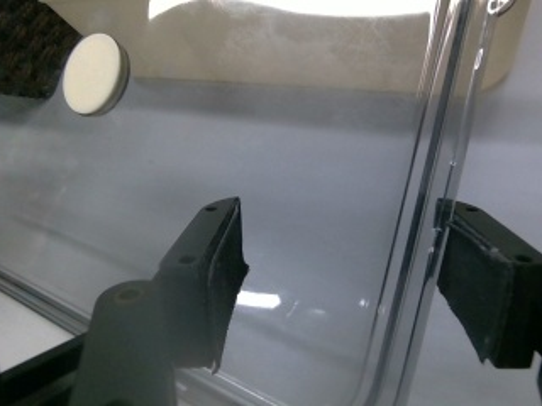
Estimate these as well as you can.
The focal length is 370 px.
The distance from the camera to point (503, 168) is 15.0 centimeters.
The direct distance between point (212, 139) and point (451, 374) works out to 17.8 centimeters.
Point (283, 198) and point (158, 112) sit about 13.0 centimeters from each other.
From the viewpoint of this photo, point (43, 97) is 34.4 centimeters away.
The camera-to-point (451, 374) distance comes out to 12.8 centimeters.
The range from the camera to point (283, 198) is 19.2 centimeters.
